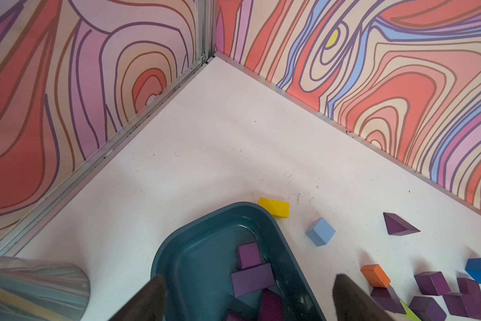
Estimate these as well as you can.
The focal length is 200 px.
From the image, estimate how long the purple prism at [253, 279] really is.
6.1cm
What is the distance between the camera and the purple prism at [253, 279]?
28.6cm
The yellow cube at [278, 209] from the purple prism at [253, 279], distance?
11.0cm
